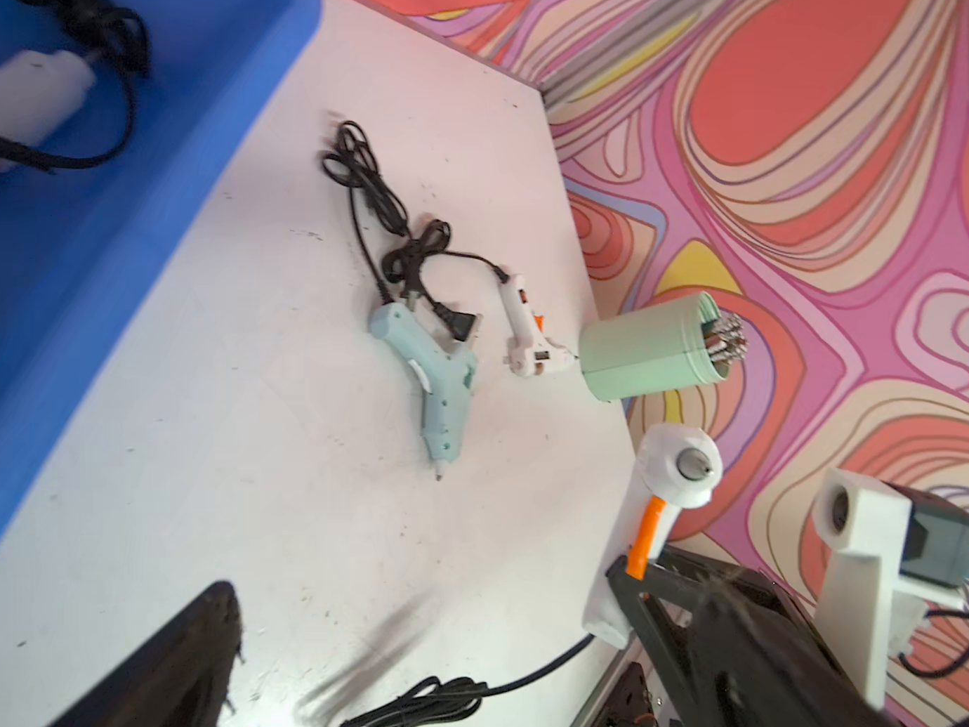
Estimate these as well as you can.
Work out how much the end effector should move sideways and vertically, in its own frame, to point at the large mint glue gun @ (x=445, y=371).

left by 1.6 cm; down by 11.9 cm

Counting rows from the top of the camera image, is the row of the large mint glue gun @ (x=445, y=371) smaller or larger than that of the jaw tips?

smaller

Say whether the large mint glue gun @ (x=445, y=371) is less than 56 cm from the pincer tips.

yes

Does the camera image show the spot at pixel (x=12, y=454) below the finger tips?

no

